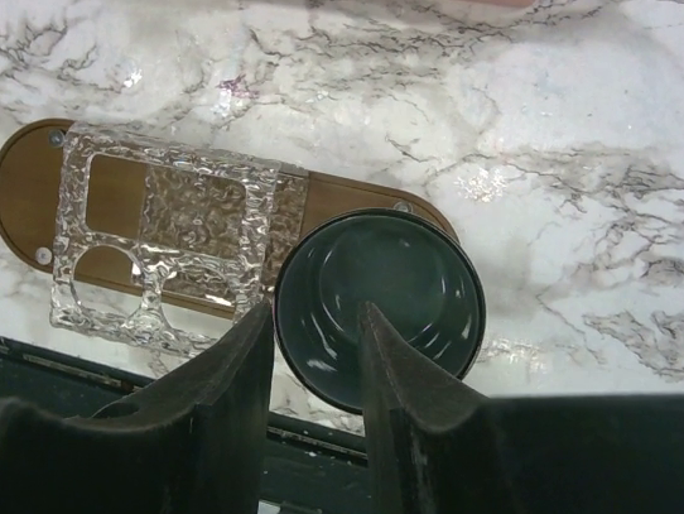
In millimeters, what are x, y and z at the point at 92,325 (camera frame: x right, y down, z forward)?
(-120, 33, 236)

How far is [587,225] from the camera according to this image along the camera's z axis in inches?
12.12

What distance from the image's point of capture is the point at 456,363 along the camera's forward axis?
0.214m

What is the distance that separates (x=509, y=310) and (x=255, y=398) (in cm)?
24.0

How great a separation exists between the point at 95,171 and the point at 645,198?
1.015ft

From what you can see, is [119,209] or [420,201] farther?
[420,201]

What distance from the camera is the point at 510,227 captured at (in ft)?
1.026

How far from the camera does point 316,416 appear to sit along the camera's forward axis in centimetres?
34.1

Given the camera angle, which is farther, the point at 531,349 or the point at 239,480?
the point at 531,349

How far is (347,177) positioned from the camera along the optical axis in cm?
31.9

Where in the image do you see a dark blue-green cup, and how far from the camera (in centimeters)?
(396,298), 29.2 centimeters

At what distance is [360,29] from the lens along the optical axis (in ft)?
1.009

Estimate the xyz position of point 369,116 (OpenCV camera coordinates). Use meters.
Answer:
(0.017, -0.089, 0.313)

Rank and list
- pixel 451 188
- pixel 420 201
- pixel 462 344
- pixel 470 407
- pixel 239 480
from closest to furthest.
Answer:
pixel 470 407 < pixel 239 480 < pixel 462 344 < pixel 420 201 < pixel 451 188

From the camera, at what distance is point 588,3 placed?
293 mm

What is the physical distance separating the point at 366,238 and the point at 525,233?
104 millimetres

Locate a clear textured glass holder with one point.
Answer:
(160,241)

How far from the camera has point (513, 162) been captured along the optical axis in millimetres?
308

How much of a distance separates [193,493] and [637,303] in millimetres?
318

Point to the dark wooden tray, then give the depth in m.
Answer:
(18, 169), 0.314 m
